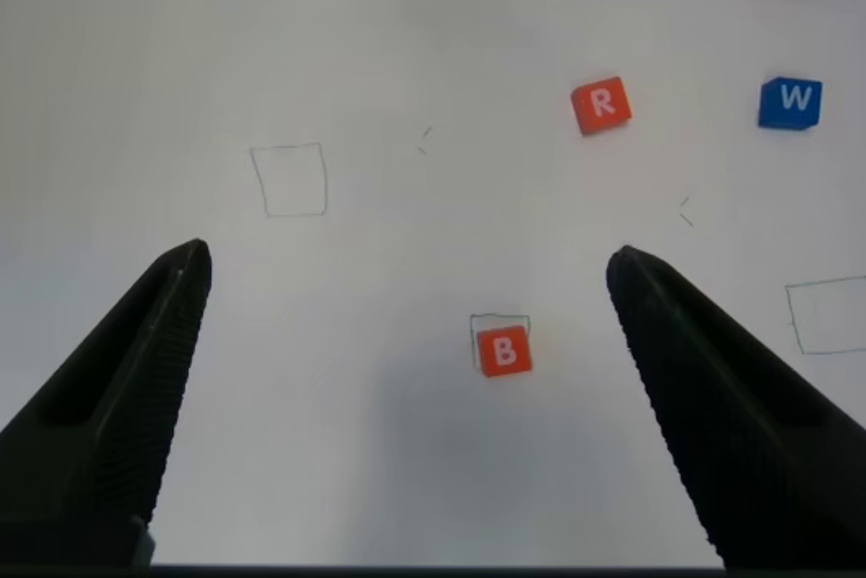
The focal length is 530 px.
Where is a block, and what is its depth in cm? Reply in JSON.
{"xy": [791, 96], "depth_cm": 34.4}
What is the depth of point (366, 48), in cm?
36.7
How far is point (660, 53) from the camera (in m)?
0.362
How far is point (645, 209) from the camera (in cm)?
35.8
